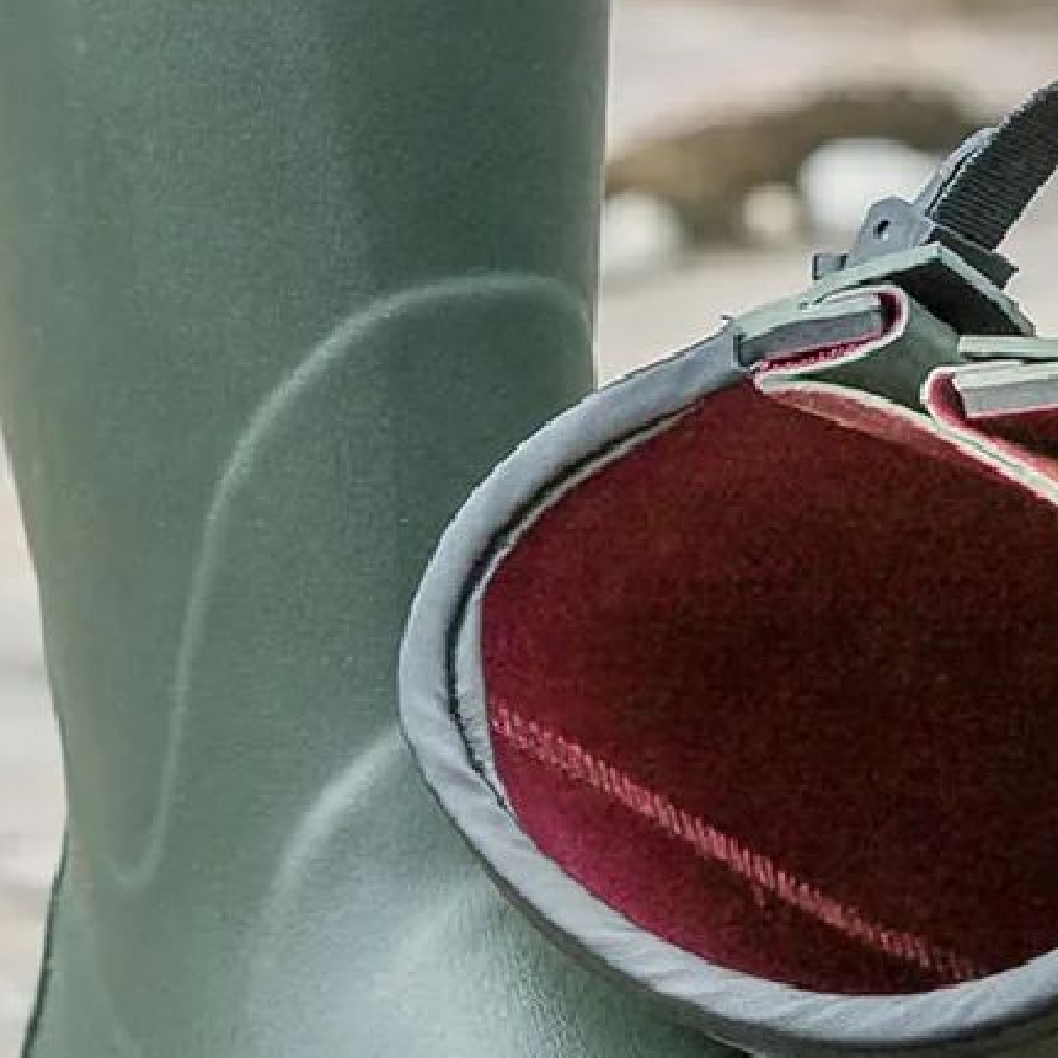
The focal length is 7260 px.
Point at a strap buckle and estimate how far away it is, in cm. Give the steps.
Position in the image: (923, 266)
Edge pixels: (850, 239), (1027, 313)
Apparent size = √((1027 - 850)² + (313 - 239)²) = 192 px
Physical size ≈ 3.2 cm
Depth = focal length × physical size / apparent size = 7260 × 3.2 / 192 = 121.0 cm
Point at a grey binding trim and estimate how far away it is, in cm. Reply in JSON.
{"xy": [1044, 975], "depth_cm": 111.8}
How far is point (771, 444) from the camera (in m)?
1.219
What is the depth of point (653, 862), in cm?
121.3
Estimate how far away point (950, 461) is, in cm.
122.4
